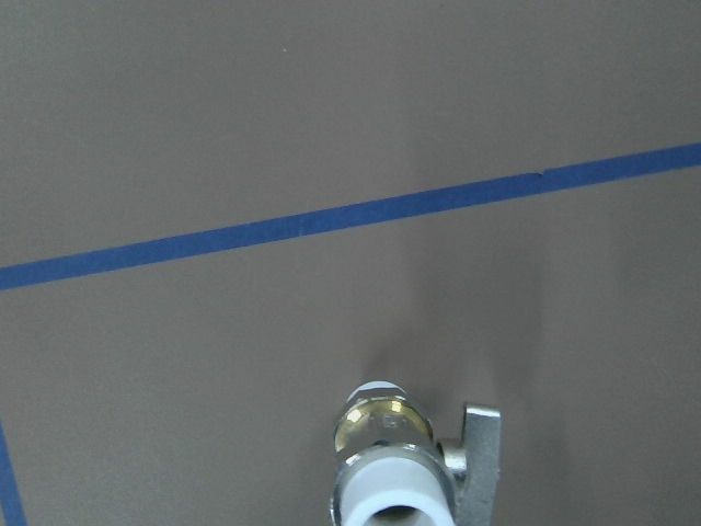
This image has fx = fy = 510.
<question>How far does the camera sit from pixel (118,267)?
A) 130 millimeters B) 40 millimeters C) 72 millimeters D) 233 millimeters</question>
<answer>D)</answer>
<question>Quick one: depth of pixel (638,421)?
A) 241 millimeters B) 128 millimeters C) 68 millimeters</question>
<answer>A)</answer>
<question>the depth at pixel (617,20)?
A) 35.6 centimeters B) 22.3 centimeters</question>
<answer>B)</answer>
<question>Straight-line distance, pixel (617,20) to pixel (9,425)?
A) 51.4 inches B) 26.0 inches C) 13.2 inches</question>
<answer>C)</answer>
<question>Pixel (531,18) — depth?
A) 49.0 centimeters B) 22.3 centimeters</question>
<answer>B)</answer>
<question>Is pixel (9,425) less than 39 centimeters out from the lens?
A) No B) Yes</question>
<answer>B)</answer>
